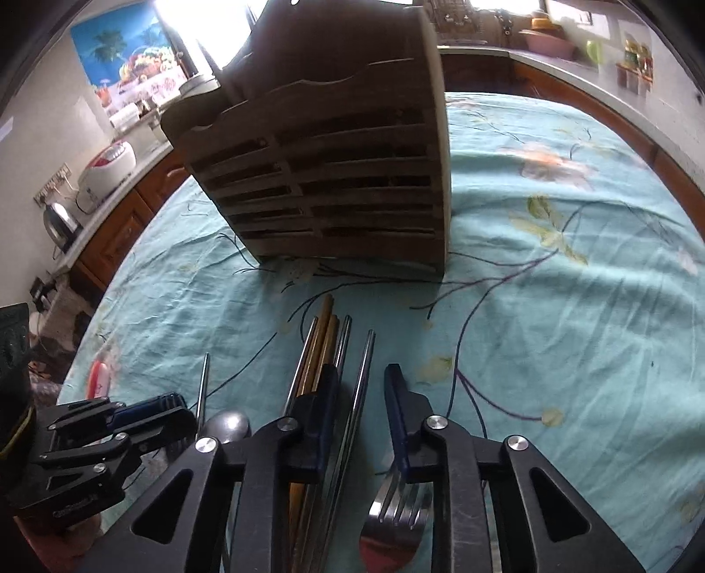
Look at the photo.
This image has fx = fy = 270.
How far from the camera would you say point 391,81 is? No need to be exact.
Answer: 7 cm
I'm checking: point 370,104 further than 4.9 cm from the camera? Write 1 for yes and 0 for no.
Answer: 1
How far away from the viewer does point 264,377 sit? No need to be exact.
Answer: 13 cm
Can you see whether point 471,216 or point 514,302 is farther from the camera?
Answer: point 471,216
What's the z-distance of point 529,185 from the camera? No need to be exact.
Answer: 16 cm
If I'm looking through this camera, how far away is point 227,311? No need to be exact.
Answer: 17 cm
